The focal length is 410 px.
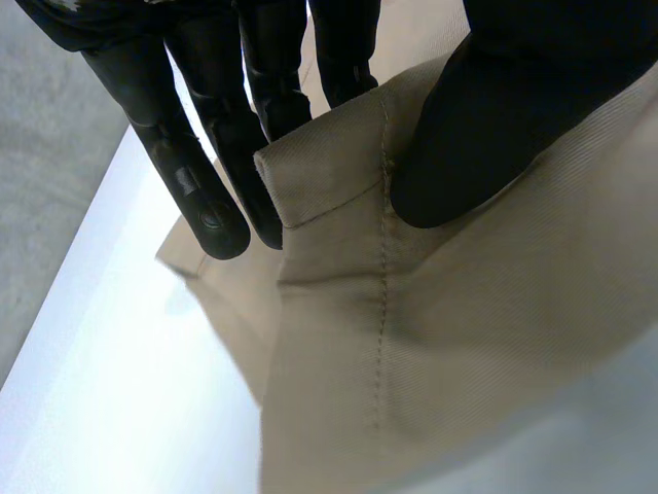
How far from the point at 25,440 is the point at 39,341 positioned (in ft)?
0.356

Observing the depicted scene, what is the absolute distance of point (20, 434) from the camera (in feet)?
1.165

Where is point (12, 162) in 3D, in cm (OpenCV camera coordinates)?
(-35.6, -9.9, 44.9)

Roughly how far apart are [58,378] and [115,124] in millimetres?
331

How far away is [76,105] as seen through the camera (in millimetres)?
495

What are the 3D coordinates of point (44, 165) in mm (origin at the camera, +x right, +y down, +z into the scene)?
(-335, -100, 470)

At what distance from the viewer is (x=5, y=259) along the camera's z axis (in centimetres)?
44.2

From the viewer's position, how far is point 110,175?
1.620 feet

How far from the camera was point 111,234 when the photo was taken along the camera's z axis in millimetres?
409

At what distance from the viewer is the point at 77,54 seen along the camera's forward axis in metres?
0.497

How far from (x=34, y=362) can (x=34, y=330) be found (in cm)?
5.3

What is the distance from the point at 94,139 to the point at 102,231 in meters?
0.153

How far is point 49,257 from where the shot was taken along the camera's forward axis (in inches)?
18.58

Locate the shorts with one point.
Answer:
(432, 341)

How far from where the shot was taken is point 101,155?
514 mm
